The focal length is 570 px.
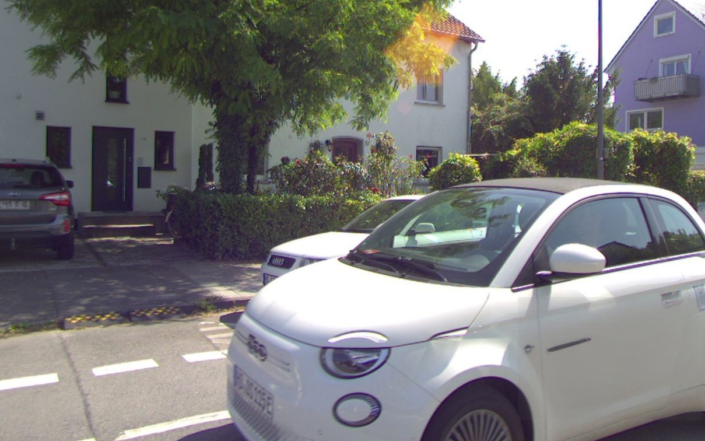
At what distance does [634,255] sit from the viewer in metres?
3.24

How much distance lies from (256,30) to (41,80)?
760cm

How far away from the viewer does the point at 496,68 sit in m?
24.7

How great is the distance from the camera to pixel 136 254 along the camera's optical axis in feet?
30.4

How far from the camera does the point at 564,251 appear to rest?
311 centimetres

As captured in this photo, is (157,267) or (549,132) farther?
(549,132)

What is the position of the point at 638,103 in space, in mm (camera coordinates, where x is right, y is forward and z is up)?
(18324, 36524, 7215)

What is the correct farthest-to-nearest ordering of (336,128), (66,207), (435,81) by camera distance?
(435,81), (336,128), (66,207)

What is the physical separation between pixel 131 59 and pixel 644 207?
483 inches

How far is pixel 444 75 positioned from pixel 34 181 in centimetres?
1483

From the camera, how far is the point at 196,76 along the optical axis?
10.7 metres

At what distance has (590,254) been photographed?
3088 millimetres

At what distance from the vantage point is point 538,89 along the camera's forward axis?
2046 cm

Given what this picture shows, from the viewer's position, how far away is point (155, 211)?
14.3 metres

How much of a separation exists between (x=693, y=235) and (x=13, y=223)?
30.1 ft

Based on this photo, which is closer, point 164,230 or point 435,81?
point 164,230

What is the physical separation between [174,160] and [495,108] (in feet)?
38.6

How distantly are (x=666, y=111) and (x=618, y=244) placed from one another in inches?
1458

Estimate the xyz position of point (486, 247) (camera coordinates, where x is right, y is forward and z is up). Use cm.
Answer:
(76, 328, -14)

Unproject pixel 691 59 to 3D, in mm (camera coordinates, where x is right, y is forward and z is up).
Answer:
(19974, 33472, 9120)

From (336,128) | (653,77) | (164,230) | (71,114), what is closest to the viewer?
(164,230)

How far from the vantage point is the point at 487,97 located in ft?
72.9
